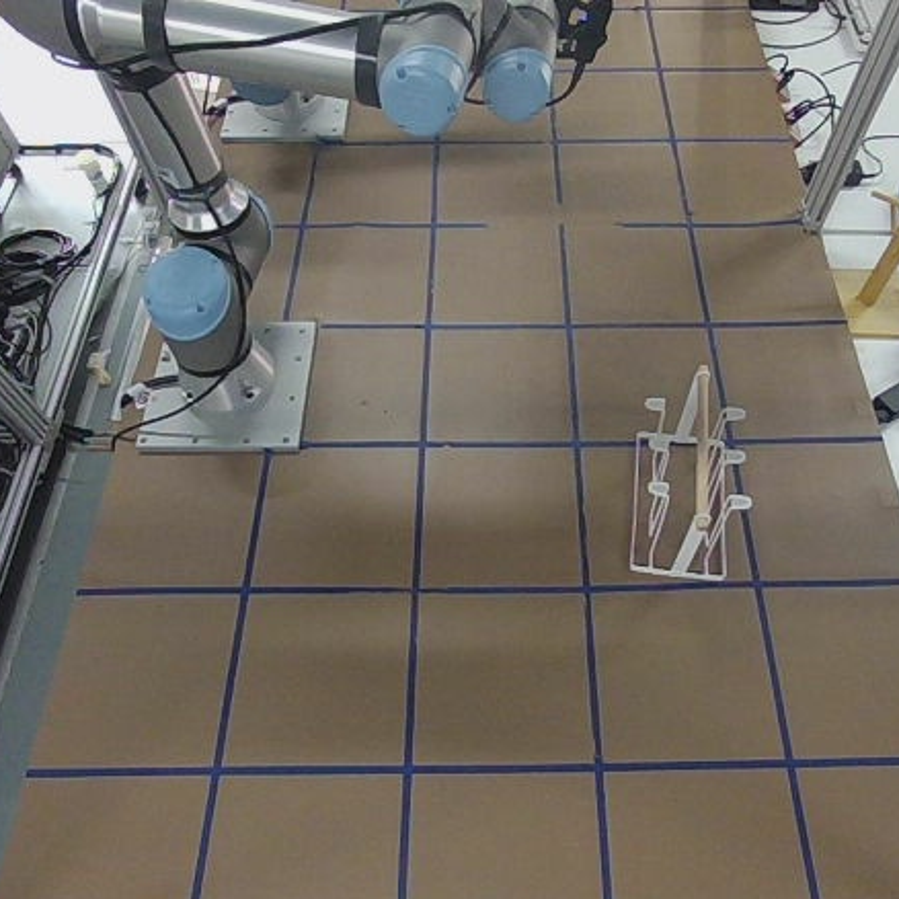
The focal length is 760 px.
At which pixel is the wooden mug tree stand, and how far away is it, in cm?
(881, 302), 140.0 cm
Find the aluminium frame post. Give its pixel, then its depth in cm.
(891, 42), 110.2 cm
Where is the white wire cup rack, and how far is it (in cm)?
(680, 485), 113.8 cm
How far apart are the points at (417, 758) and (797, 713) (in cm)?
48.9
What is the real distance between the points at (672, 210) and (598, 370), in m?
0.417
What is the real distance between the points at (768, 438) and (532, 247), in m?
0.552
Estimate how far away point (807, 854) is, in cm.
89.2
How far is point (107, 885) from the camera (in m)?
0.882
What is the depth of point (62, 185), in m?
2.443
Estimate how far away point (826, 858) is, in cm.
89.0
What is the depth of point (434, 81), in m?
0.681
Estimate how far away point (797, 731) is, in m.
0.962
